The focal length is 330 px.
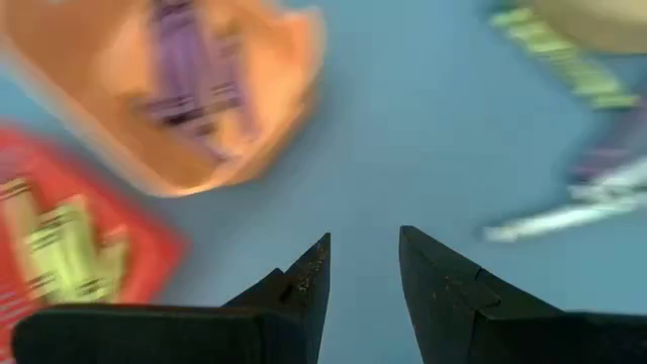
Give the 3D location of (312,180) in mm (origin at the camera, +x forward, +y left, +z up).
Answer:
(198, 8, 3)

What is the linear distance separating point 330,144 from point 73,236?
6.69 inches

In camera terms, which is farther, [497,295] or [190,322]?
[497,295]

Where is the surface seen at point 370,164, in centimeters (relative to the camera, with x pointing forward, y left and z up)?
(19.4, -2.6, 1.2)

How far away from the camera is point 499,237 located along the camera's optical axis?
177 mm

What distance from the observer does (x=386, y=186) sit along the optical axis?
192mm

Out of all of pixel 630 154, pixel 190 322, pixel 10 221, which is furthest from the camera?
pixel 10 221

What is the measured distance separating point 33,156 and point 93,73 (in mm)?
72

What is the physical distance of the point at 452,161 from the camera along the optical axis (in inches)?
7.44

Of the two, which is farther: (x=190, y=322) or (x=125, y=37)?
(x=125, y=37)

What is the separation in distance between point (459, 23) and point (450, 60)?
0.023 meters

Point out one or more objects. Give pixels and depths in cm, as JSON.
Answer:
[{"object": "red tray", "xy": [61, 243], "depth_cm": 20.3}]

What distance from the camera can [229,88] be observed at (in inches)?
7.79

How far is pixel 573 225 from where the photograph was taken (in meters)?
0.179

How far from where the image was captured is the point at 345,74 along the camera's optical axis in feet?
0.657

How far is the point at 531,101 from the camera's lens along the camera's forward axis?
0.611 ft

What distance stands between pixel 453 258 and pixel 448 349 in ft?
0.067

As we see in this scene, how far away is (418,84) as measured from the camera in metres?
0.195
